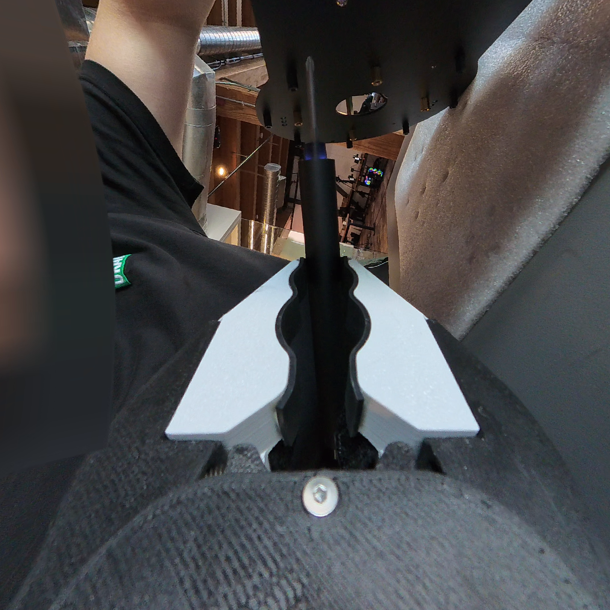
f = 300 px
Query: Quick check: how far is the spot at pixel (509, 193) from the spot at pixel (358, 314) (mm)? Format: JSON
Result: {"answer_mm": 91}
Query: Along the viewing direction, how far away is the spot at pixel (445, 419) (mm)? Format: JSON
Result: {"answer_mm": 66}
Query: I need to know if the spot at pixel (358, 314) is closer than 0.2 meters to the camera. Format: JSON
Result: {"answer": true}
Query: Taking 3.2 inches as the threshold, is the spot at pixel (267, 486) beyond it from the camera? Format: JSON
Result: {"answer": false}
